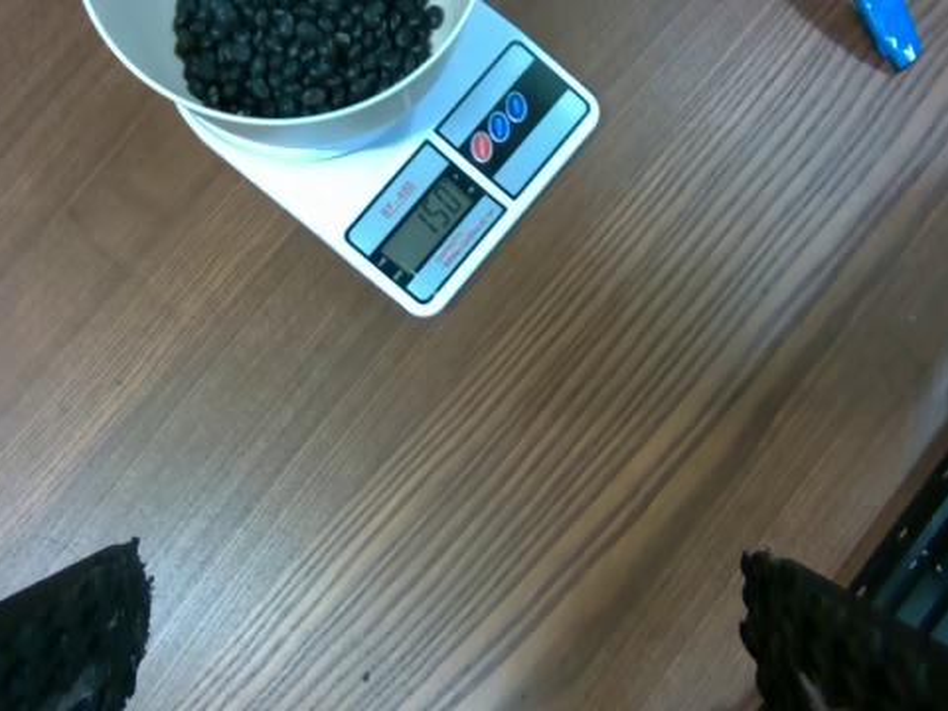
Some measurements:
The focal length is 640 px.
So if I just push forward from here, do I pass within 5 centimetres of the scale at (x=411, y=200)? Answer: Yes.
